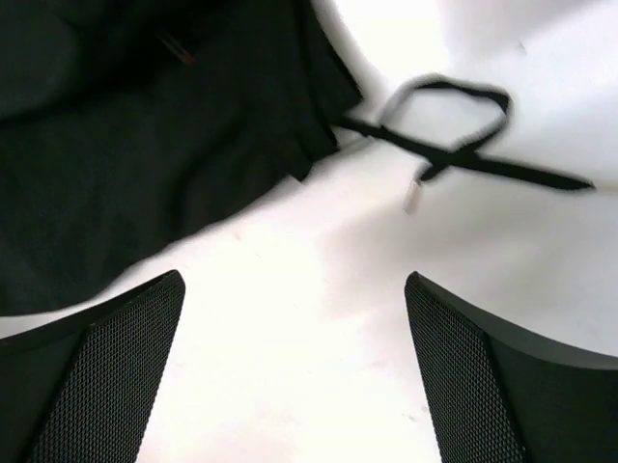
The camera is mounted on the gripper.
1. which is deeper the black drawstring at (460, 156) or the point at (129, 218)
the point at (129, 218)
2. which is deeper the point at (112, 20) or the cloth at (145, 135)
the cloth at (145, 135)
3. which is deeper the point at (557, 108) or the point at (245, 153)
the point at (245, 153)
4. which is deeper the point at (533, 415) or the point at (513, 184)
the point at (513, 184)
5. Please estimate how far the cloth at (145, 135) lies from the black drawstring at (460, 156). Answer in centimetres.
~21.6cm
